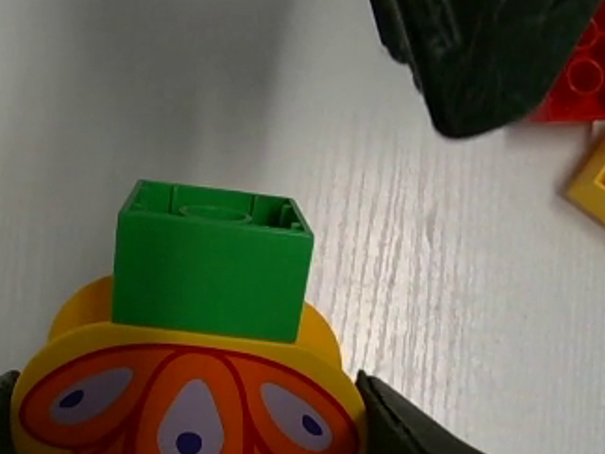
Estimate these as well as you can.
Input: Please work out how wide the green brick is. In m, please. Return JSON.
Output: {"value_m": 0.032}
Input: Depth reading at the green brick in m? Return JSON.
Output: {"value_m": 0.119}
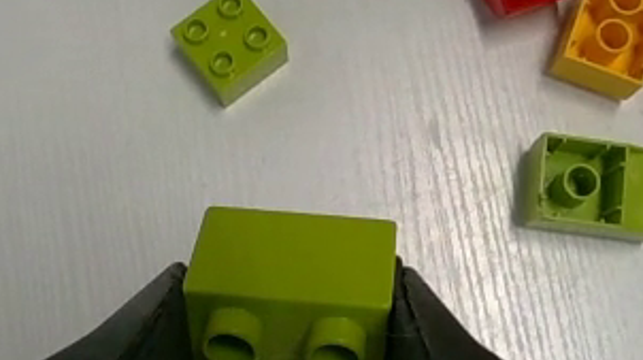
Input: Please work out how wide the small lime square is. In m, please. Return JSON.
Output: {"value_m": 0.035}
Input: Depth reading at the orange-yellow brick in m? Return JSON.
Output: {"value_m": 0.323}
